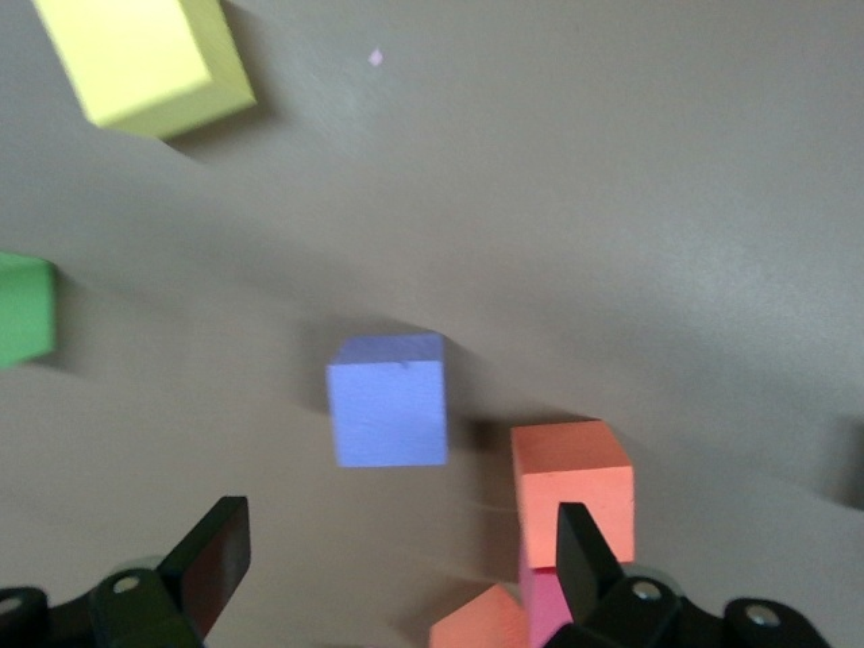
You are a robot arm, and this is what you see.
Trimming the picture from its left side, which would disappear sooner: the green cube at (20, 311) or the purple block at (389, 400)?
A. the purple block B. the green cube
Answer:
B
In normalised coordinates running from -1 at the right edge to +1 at the left edge, is the green cube at (20, 311)'s horizontal coordinate positive or negative?
A. negative B. positive
Answer:
B
